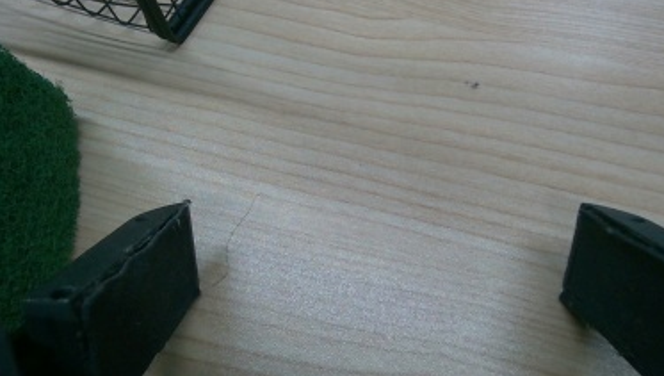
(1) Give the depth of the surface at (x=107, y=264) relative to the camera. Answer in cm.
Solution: Depth: 6 cm.
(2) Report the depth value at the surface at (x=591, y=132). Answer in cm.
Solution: The camera is 11 cm from the surface at (x=591, y=132).
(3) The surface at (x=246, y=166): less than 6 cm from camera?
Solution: nope
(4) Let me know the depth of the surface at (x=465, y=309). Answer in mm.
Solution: 93 mm.
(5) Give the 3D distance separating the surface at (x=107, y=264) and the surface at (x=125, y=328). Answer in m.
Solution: They're about 0.01 m apart.
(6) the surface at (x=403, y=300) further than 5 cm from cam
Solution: yep
